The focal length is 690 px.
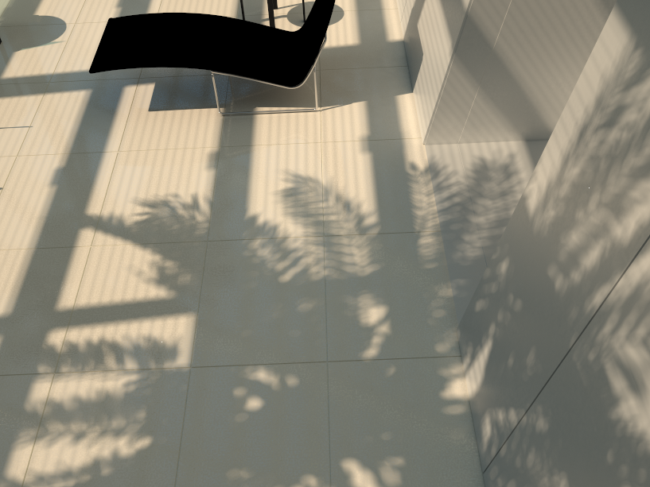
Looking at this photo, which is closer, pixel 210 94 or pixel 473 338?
pixel 473 338

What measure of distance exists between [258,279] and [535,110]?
2551 millimetres

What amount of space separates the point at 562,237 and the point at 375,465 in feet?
4.94

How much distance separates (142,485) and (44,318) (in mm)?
1485

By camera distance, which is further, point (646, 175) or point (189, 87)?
point (189, 87)

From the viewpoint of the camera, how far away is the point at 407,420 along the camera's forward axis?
3.76 meters

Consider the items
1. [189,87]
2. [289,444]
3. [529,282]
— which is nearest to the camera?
[529,282]

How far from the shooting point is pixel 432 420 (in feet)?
12.3

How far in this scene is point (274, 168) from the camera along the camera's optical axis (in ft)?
18.3

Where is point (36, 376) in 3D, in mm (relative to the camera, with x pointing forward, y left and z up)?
(4112, 1728, -797)

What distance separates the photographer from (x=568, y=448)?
2.68 meters

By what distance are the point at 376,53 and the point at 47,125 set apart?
3.01 metres

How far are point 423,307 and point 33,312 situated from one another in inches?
99.1

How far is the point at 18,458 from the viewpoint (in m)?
3.69

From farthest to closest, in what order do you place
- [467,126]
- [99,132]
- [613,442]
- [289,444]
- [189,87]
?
[189,87], [99,132], [467,126], [289,444], [613,442]

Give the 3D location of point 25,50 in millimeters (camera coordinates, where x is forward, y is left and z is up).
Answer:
(7157, 2894, 1830)

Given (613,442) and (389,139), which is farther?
(389,139)

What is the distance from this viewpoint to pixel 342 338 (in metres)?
4.23

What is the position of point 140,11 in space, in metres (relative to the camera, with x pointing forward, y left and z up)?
(7.68, 1.90, 2.35)

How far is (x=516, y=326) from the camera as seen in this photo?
337 cm

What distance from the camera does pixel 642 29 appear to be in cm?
270

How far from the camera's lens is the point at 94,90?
21.5 ft

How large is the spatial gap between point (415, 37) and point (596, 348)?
4441mm
